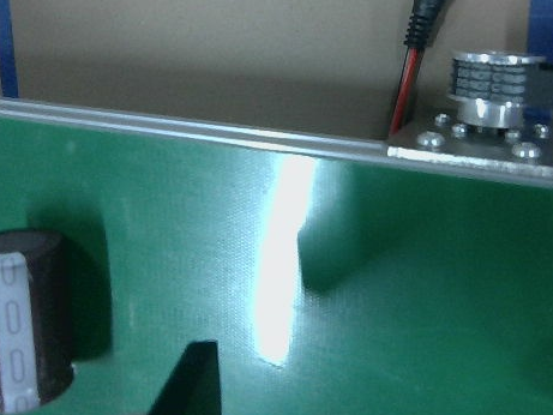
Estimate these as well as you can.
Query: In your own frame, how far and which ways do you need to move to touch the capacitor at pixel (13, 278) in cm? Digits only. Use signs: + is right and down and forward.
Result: [-11.3, -1.7, 1.1]
